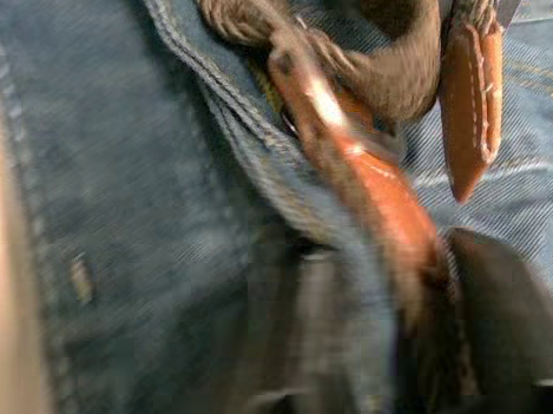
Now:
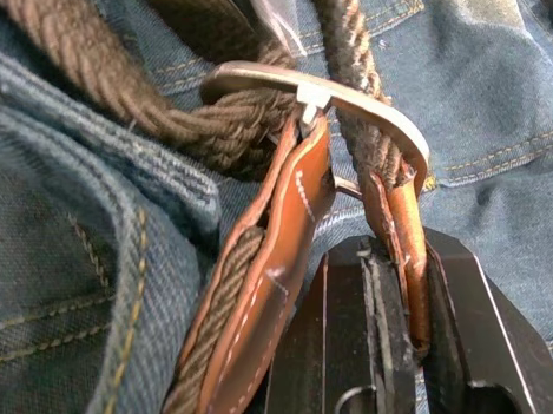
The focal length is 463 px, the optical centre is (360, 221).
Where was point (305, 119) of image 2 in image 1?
moved
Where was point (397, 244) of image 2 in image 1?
moved
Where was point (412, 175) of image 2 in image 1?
moved
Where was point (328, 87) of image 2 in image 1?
moved
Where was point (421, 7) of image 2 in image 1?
out of view
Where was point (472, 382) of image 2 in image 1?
on the gripper
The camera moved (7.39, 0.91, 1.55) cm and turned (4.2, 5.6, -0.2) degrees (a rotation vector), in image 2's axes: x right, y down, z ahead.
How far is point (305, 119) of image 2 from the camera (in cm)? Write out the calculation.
In image 1: it moved, so can't triangulate
Depth ≈ 7.4 cm
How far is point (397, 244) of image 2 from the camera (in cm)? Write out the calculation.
In image 1: it moved, so can't triangulate
Depth ≈ 7.5 cm
